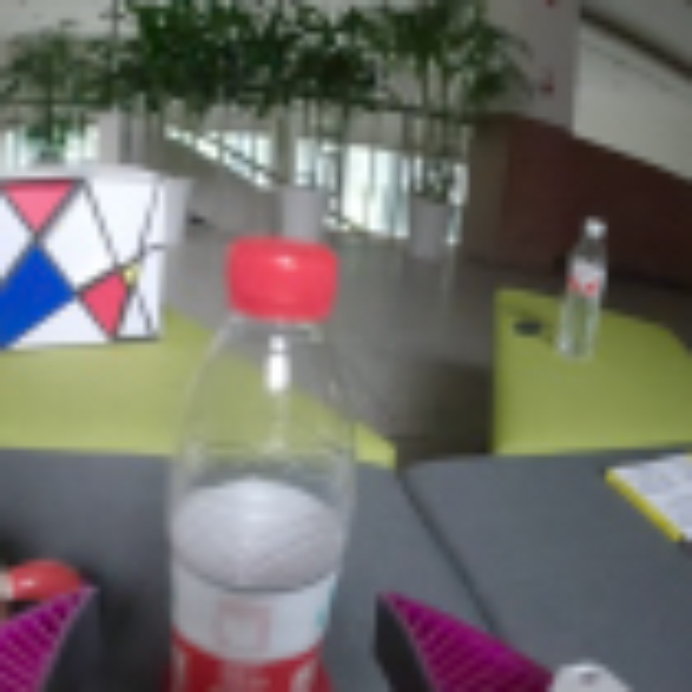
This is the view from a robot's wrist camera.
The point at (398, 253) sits 419 centimeters from the camera.
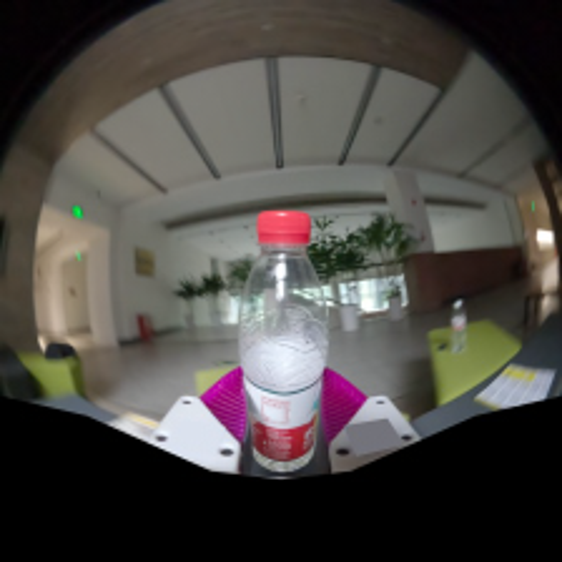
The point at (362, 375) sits 160 centimeters from the camera.
